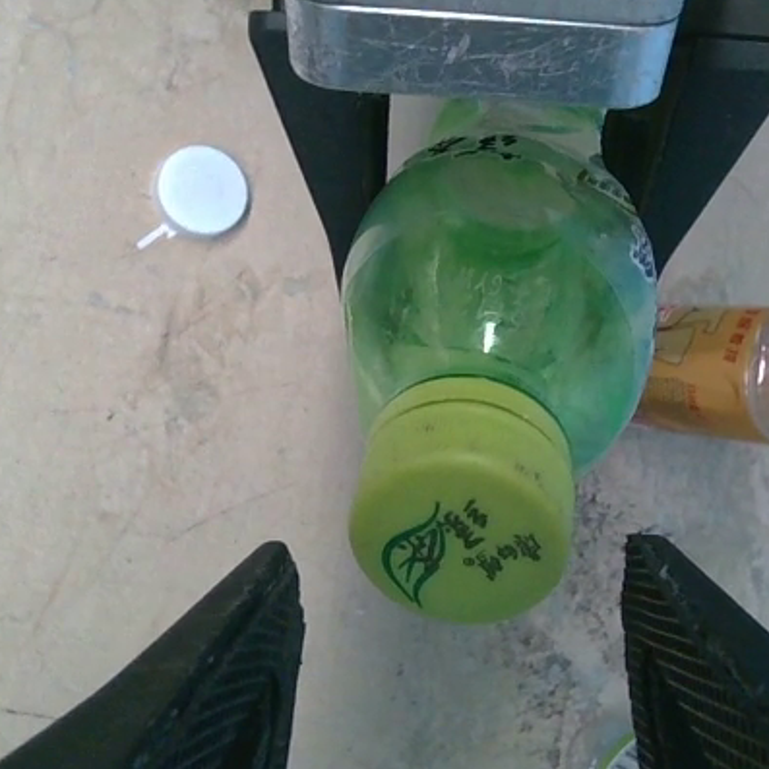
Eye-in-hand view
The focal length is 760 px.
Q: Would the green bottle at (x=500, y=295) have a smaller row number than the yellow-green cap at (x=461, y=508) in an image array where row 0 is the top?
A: yes
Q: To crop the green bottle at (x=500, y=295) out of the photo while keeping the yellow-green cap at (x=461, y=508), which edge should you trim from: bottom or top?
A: top
